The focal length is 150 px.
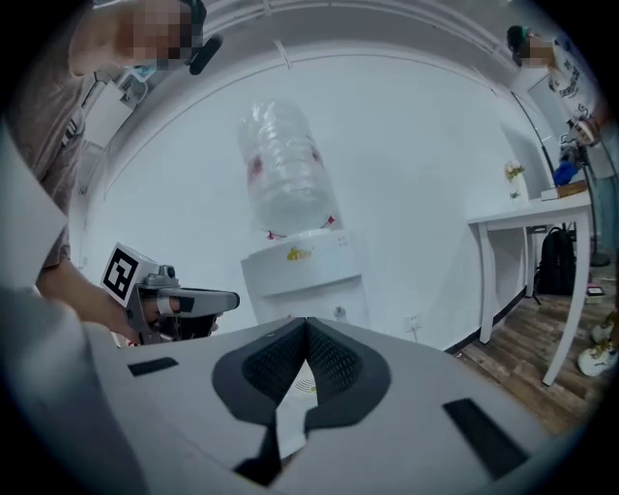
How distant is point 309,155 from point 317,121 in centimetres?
43.1

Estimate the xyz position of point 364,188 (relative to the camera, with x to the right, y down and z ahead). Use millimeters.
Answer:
(240, -255, 591)

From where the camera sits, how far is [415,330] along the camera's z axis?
1.848 ft

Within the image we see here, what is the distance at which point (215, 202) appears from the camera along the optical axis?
65.2cm

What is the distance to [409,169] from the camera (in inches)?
22.58

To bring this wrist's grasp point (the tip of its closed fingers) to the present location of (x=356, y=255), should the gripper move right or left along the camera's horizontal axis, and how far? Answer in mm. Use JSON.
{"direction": "right", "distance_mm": 111}

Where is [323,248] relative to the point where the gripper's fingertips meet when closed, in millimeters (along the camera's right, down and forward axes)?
(38, -47, 208)

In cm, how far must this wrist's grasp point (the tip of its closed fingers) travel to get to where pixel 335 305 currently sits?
26.8

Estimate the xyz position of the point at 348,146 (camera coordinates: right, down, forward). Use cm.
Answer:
(18.6, -47.1, 59.7)

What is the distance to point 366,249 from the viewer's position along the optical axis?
58.7 centimetres

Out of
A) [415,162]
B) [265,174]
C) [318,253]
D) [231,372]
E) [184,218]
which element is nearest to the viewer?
[231,372]

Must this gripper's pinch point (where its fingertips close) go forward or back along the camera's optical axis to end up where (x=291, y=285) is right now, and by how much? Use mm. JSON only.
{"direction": "forward", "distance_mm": 213}

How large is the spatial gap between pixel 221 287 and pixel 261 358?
0.728 metres

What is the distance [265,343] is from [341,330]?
4.8 centimetres

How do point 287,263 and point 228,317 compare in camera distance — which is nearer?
point 287,263

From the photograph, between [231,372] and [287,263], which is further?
[287,263]

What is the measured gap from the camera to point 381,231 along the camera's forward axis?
1.912 ft

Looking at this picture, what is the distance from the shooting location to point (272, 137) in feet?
1.179

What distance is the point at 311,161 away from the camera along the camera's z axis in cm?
39.0

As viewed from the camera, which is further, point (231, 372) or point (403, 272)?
point (403, 272)

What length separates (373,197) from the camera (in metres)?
0.587

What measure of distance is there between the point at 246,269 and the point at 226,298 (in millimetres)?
170

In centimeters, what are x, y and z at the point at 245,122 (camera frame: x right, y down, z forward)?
(-21.4, -41.7, 37.9)

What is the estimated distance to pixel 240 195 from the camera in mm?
642

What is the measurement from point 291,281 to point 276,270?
0.144ft

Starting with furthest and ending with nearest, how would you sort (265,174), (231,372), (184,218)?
(184,218) → (265,174) → (231,372)

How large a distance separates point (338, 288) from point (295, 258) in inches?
5.14
